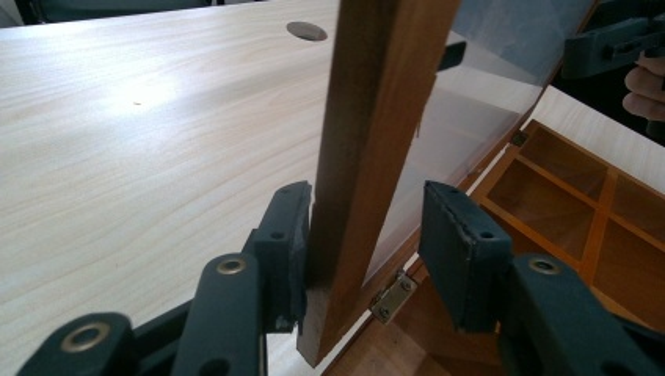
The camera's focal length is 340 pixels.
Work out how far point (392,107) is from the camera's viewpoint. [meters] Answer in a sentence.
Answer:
Point (392,107) is at a depth of 0.049 m.
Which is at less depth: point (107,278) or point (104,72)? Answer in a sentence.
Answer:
Between point (107,278) and point (104,72), the lens is nearest to point (107,278).
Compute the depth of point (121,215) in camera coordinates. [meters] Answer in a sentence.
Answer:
From the lens, point (121,215) is about 0.188 m away.
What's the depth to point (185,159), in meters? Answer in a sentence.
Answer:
Measured from the camera, point (185,159) is 0.227 m away.
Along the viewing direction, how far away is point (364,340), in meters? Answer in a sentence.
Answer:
The camera is separated from point (364,340) by 0.106 m.
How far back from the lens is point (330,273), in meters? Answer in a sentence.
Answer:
Point (330,273) appears at a camera distance of 0.073 m.
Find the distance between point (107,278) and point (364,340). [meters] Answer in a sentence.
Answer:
Measured in 3D, the distance from point (107,278) to point (364,340) is 0.134 m.
